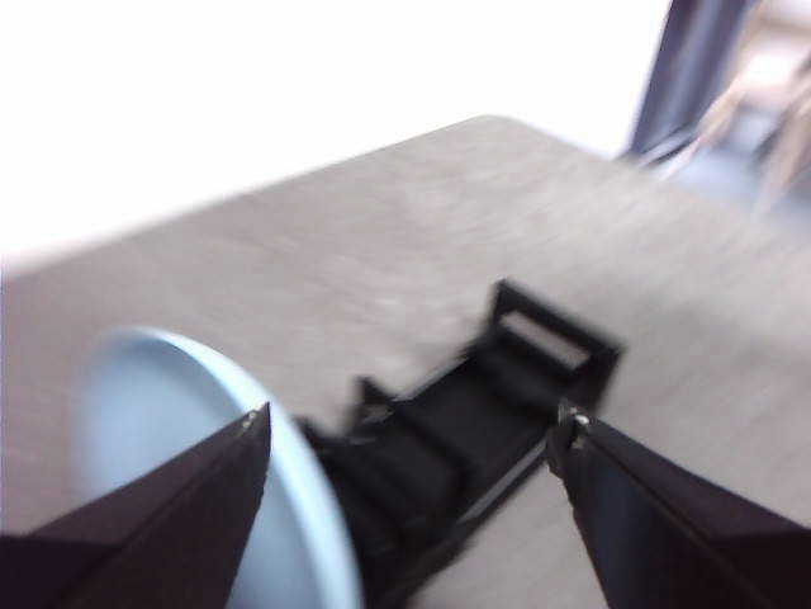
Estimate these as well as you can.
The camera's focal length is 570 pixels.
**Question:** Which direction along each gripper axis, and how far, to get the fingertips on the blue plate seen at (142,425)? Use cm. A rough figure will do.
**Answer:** left 14 cm; down 10 cm; forward 15 cm

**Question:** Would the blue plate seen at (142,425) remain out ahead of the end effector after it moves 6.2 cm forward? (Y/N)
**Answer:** Y

